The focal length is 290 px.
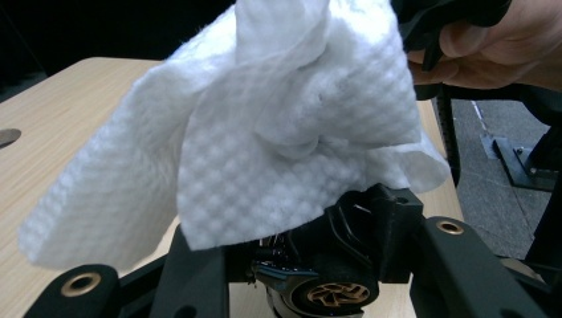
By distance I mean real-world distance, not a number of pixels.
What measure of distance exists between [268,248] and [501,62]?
0.17 meters

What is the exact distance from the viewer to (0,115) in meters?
0.39

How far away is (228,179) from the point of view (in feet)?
0.22

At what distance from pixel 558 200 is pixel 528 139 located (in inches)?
47.94

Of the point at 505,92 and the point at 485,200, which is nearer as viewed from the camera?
the point at 485,200

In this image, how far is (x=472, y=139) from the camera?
133.8 centimetres

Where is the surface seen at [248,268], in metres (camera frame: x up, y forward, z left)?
(-0.030, 0.078, 0.009)

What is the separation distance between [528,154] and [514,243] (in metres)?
0.51

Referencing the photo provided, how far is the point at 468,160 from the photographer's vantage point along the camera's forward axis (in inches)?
48.62

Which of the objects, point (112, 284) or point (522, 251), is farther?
point (522, 251)

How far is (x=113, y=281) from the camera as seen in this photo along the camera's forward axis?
5.5cm

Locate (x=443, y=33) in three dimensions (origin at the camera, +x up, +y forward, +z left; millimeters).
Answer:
(43, 99, -56)

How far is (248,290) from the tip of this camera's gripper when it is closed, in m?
0.13

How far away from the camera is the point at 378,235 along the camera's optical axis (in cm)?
7.6

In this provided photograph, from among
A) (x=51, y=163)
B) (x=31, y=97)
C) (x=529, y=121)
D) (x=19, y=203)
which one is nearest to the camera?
(x=19, y=203)

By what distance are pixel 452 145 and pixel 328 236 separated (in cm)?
28.0

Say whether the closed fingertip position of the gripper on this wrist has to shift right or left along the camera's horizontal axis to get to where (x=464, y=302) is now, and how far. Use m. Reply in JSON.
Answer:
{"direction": "right", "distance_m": 0.022}

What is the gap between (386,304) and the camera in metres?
0.19

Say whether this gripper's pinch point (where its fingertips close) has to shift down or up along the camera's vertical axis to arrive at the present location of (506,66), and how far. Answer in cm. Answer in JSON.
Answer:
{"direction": "up", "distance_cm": 6.0}

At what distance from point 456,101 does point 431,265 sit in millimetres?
1823

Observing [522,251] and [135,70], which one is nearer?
[135,70]

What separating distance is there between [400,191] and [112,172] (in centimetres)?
7.0

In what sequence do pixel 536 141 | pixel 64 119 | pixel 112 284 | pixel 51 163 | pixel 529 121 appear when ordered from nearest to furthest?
1. pixel 112 284
2. pixel 51 163
3. pixel 64 119
4. pixel 536 141
5. pixel 529 121

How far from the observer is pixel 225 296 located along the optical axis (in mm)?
51

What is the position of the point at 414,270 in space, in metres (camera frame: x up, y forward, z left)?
(-0.029, 0.074, -0.035)

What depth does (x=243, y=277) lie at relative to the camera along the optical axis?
0.08 metres

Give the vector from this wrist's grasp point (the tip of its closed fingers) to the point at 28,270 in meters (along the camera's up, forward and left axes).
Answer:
(-0.078, 0.104, 0.202)
